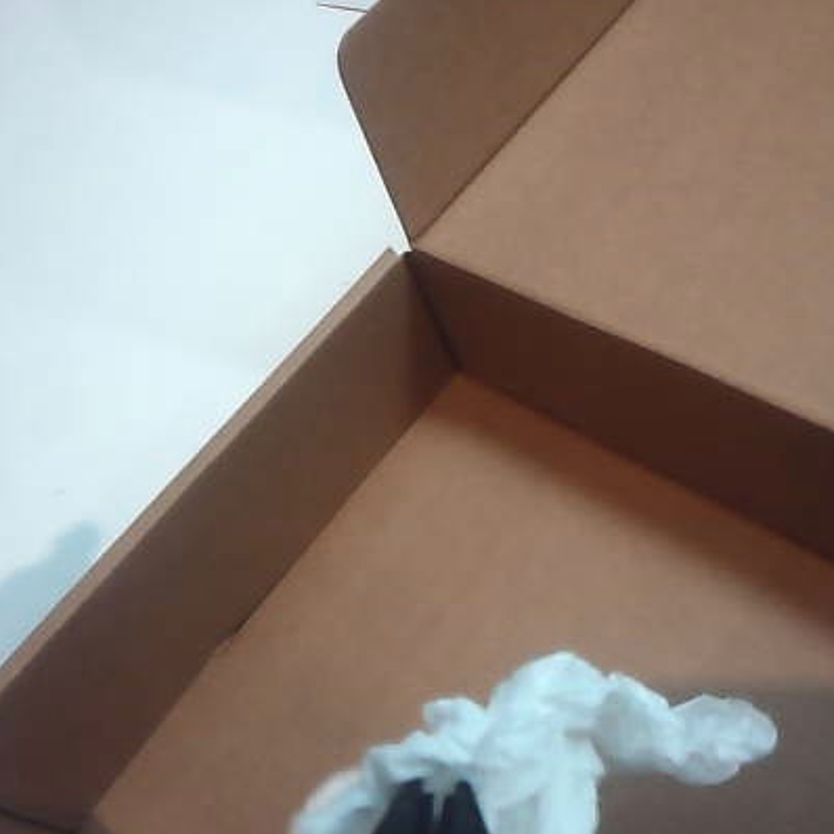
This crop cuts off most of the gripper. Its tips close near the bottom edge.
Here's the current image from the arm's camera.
> Check the distance from my fingertips to the box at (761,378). Measure in m. No need to be exact.
0.16 metres
